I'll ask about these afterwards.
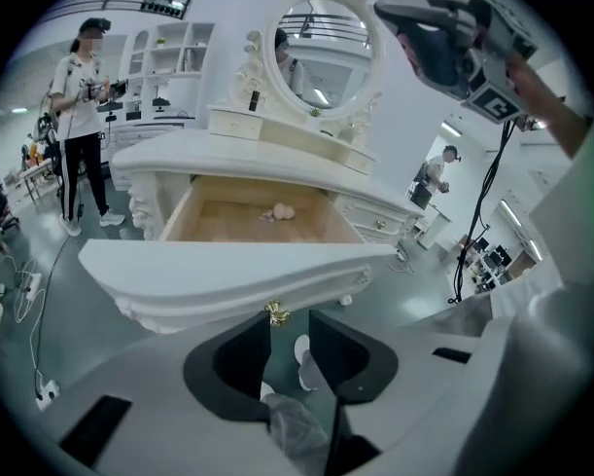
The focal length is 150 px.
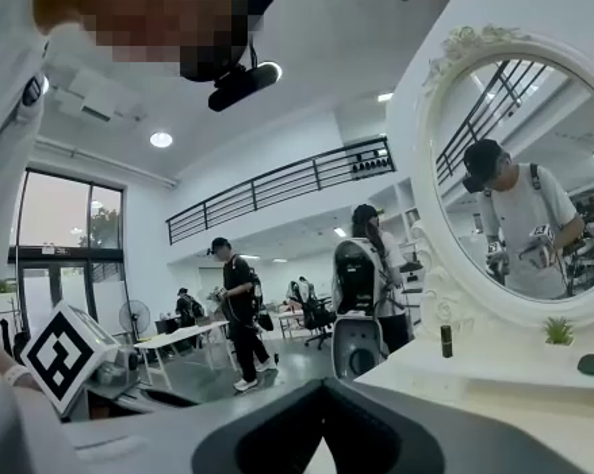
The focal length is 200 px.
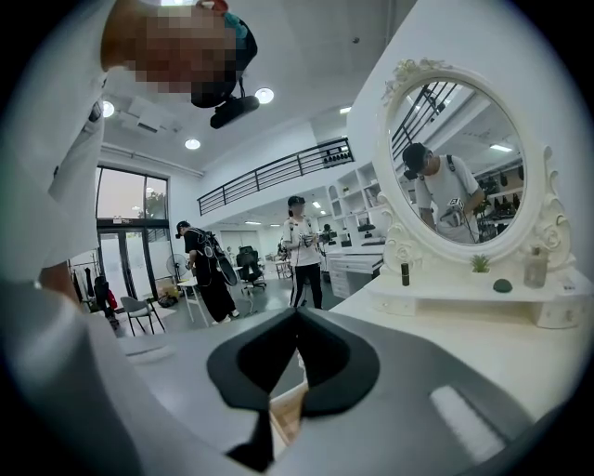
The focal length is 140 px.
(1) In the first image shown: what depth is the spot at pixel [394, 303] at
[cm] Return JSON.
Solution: {"value_cm": 115.9}
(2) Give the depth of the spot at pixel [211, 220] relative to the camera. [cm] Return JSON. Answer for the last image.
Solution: {"value_cm": 511.5}
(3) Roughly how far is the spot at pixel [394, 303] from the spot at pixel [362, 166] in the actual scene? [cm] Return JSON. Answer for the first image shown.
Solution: {"value_cm": 124.3}
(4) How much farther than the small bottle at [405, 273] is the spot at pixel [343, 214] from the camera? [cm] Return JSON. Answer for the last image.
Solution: {"value_cm": 187.2}
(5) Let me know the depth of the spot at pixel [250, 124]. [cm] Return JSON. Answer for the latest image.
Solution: {"value_cm": 384.6}
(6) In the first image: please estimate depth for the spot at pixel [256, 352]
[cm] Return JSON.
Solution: {"value_cm": 7.5}
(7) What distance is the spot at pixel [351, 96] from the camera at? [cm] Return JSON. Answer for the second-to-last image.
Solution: {"value_cm": 439.8}
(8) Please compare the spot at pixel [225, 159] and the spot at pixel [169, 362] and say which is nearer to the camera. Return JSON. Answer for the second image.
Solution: {"value": "spot at pixel [169, 362]"}
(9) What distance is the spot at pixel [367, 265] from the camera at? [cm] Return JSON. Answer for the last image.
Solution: {"value_cm": 136.3}
